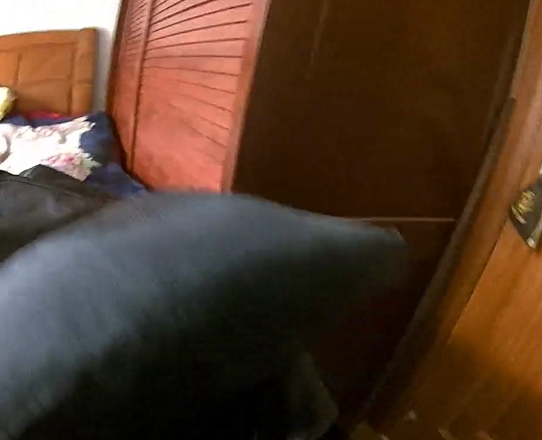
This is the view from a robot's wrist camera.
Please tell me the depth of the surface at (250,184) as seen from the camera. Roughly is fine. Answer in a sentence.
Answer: Relative to the camera, the surface at (250,184) sits at a depth of 49 centimeters.
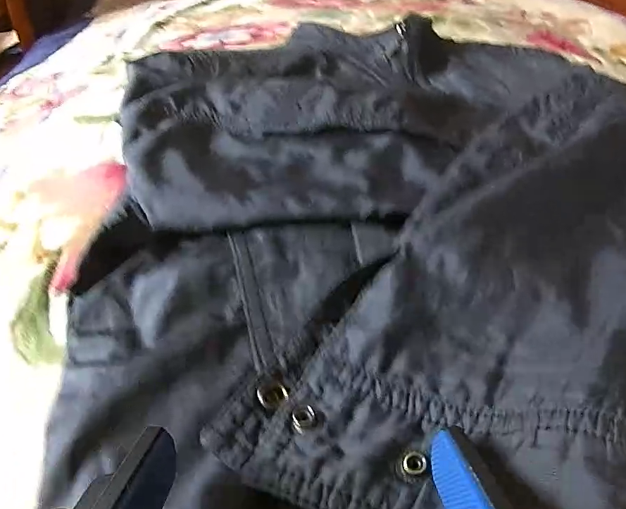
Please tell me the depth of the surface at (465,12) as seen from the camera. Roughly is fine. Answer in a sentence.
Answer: Relative to the camera, the surface at (465,12) sits at a depth of 70 centimeters.
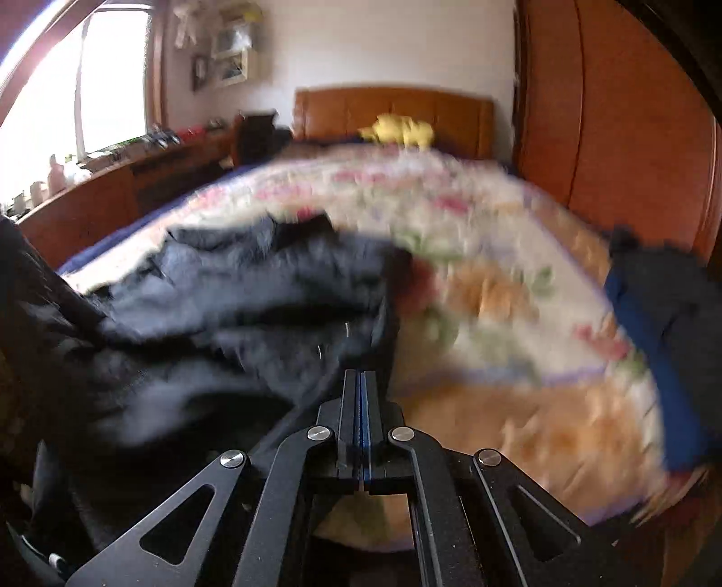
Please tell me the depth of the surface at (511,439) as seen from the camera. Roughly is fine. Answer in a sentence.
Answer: Relative to the camera, the surface at (511,439) sits at a depth of 19 centimeters.
